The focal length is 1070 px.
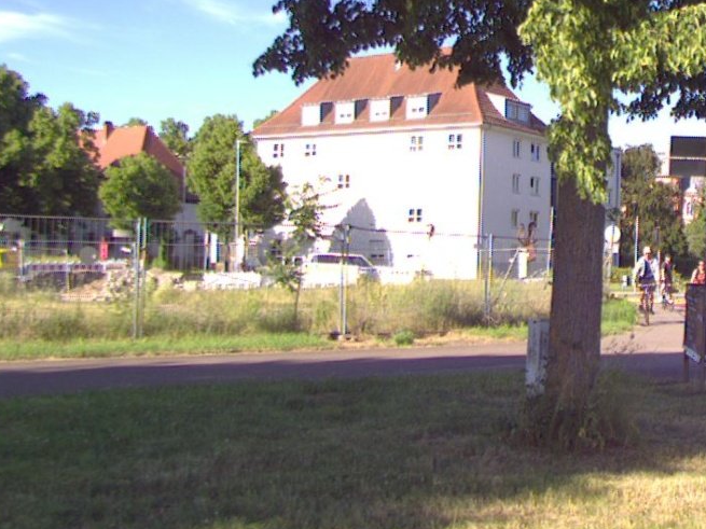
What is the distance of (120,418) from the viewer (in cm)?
934

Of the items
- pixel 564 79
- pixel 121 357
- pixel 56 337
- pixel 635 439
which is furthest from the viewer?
pixel 56 337

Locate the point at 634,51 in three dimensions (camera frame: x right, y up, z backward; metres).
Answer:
(1.55, 1.14, -5.75)

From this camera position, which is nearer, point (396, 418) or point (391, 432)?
point (391, 432)

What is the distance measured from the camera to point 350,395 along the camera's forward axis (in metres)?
11.1

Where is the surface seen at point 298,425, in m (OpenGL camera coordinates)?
(-0.41, -1.25, -8.82)

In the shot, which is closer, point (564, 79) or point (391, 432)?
point (564, 79)

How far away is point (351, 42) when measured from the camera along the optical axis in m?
9.06

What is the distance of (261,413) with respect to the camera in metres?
9.59

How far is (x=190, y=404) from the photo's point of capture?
10.2 meters

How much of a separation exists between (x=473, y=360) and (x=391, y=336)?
293 cm

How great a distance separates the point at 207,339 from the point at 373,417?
311 inches

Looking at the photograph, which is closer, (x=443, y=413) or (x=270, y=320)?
(x=443, y=413)

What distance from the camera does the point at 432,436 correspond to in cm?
806

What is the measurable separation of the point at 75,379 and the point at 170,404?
2.82 meters

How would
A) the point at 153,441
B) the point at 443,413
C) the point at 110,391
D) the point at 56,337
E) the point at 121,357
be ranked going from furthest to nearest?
the point at 56,337 > the point at 121,357 > the point at 110,391 > the point at 443,413 > the point at 153,441

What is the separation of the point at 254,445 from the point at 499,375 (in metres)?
5.26

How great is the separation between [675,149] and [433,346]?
19.5 ft

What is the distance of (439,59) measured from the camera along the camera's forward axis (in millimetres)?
11044

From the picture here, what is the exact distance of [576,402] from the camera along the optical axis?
7.78 meters

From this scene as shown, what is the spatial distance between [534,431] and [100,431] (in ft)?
11.0

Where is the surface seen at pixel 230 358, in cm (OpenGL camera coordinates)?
(-158, -122, -1489)

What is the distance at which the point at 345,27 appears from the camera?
8.61 metres
